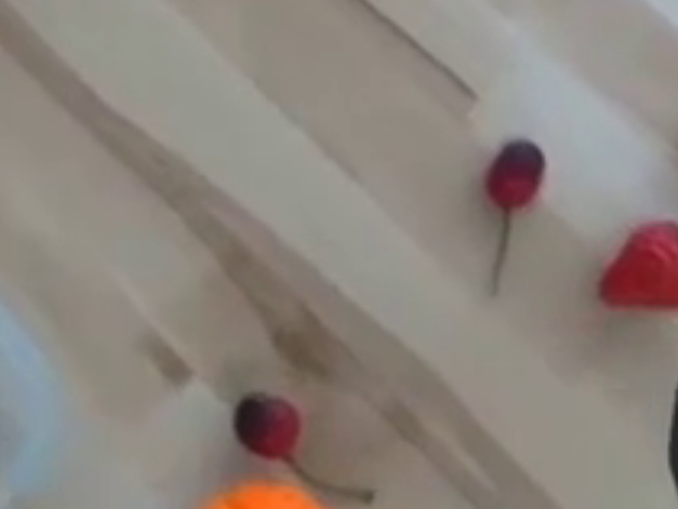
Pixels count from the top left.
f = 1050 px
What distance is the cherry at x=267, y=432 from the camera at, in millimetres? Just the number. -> 342
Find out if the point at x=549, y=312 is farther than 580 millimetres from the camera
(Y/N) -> N
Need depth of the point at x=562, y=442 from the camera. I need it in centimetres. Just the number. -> 36.5
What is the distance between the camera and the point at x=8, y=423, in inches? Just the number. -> 14.0
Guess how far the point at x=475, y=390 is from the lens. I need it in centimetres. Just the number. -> 36.8
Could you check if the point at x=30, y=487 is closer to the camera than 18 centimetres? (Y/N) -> N
